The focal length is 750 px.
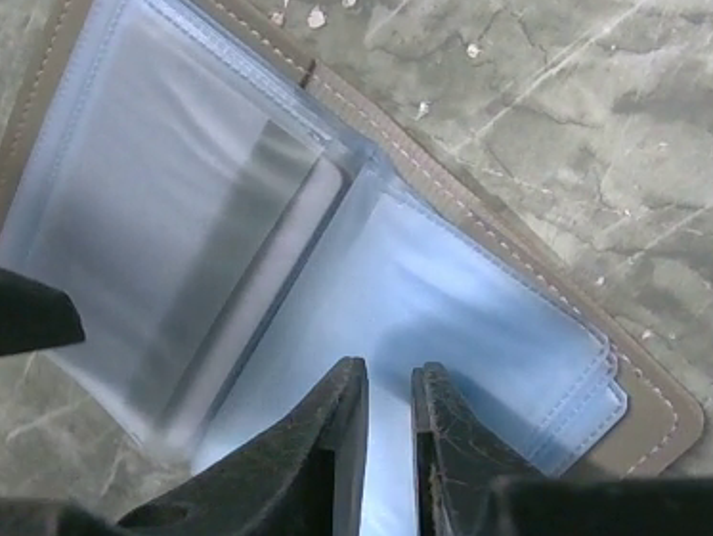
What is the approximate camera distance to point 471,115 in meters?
0.142

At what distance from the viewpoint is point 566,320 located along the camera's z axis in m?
0.139

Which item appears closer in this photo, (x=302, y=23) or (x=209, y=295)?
(x=302, y=23)

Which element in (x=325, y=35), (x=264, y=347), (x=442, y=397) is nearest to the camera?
(x=442, y=397)

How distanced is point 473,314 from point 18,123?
0.461 feet

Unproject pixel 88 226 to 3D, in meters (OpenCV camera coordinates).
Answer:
(-0.069, -0.010, 0.200)

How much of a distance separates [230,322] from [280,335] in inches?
0.54

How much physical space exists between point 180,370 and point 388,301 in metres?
0.064

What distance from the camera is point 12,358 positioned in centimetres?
23.5

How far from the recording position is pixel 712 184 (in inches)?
4.78

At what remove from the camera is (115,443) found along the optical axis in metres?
0.216

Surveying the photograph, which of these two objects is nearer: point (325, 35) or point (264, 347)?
point (325, 35)

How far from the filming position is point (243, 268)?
0.174 m

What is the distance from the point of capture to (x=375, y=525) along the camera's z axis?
168 mm

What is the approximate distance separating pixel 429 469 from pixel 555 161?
6.6 cm

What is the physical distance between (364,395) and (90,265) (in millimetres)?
96

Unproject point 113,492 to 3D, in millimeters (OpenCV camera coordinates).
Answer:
(-70, 65, 221)

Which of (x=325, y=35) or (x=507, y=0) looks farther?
(x=325, y=35)

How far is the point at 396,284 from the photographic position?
0.156 meters

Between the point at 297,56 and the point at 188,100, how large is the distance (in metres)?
0.031

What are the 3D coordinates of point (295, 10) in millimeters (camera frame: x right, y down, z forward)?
(-13, -53, 159)

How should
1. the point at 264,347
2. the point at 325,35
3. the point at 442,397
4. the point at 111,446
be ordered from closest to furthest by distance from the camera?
the point at 442,397 < the point at 325,35 < the point at 264,347 < the point at 111,446

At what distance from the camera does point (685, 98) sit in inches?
4.78
